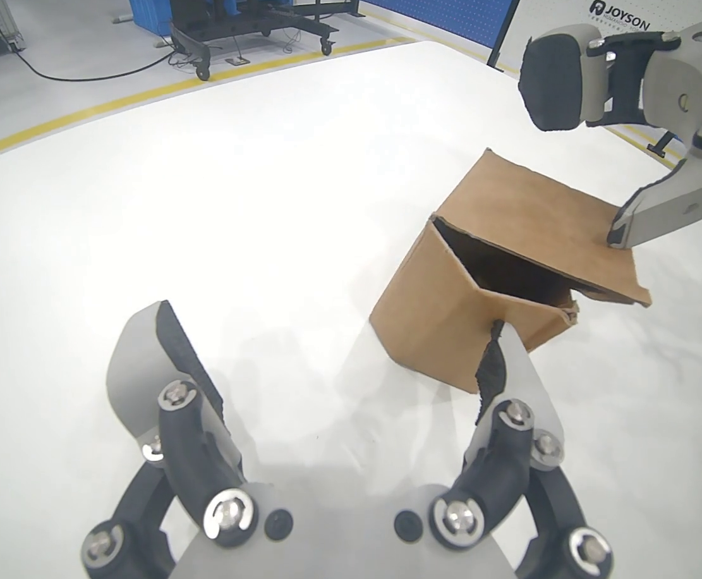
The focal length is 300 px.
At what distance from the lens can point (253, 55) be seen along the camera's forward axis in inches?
79.98

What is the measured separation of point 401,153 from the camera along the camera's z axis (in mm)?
306

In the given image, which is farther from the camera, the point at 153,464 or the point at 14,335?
the point at 14,335

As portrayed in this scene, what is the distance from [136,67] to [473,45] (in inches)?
101.79

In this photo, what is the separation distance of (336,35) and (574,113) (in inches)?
123.01

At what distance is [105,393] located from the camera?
130mm

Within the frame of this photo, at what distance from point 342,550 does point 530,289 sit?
0.137 meters

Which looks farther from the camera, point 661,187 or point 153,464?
point 661,187

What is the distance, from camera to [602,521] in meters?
0.136

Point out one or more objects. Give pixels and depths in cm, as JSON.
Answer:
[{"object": "carton", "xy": [431, 317], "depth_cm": 13.6}]

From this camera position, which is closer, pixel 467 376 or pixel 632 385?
pixel 467 376

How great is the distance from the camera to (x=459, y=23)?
2.596m

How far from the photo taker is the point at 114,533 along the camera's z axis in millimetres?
56

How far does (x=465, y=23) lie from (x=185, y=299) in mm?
3446

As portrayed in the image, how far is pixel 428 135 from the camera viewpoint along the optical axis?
34.1 cm

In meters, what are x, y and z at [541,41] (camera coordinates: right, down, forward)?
(0.109, -0.142, 0.172)

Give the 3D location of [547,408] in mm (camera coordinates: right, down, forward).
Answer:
(56, 33, 82)

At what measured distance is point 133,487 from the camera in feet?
0.231
